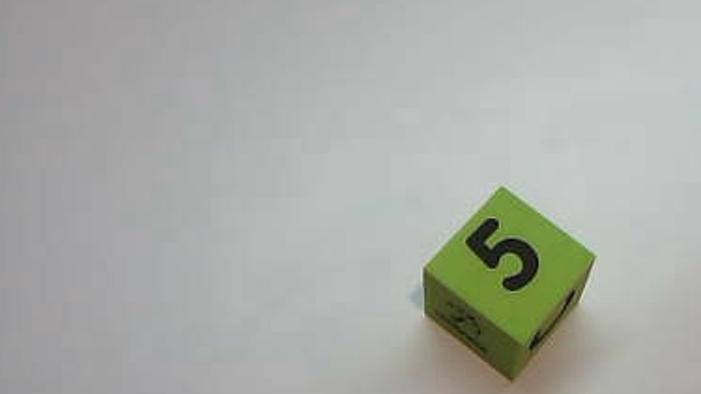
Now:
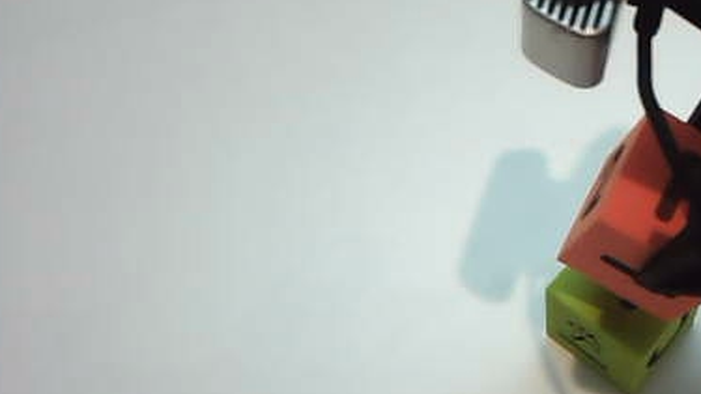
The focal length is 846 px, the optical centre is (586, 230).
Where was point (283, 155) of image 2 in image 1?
[137, 113]
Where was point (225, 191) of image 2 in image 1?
[69, 150]
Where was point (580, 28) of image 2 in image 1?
moved
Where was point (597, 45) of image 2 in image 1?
moved
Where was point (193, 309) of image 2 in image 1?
[30, 281]
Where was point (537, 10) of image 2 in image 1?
moved
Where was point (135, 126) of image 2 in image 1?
out of view
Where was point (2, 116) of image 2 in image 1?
out of view
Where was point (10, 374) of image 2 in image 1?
out of view
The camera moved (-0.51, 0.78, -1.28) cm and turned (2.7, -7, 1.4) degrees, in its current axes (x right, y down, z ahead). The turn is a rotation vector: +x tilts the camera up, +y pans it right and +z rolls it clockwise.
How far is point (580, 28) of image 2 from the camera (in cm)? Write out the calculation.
Match in image 1: it moved, so can't triangulate
Depth by eye ≈ 21.3 cm
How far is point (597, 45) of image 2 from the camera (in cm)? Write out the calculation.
Match in image 1: it moved, so can't triangulate
Depth by eye ≈ 21.9 cm
